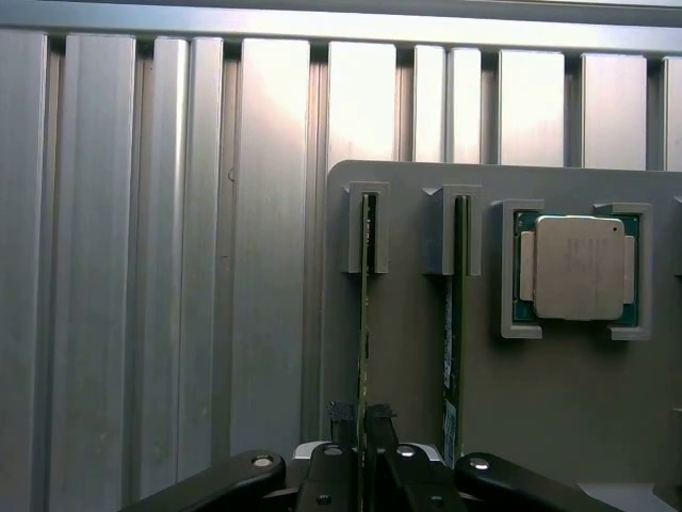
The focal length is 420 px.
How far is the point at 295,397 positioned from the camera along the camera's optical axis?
0.613 feet

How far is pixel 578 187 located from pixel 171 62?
0.635 feet

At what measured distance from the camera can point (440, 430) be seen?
181 millimetres

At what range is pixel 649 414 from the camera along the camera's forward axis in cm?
18.6

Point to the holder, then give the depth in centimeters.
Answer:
(409,351), 18.2 centimeters

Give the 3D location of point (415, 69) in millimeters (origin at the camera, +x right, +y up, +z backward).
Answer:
(35, 89, -194)

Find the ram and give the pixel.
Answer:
[367, 289]

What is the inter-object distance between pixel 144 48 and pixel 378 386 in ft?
0.613

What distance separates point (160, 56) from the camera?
0.190 meters

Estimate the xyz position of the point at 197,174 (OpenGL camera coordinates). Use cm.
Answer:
(-6.4, 3.9, -18.9)

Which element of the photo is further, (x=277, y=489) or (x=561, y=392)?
(x=561, y=392)

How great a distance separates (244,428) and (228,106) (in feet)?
0.478

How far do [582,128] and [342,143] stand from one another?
0.113 m

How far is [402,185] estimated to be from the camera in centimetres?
18.6

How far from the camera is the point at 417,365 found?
0.598 ft

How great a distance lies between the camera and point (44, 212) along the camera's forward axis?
0.186 metres

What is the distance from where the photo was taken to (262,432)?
186 mm
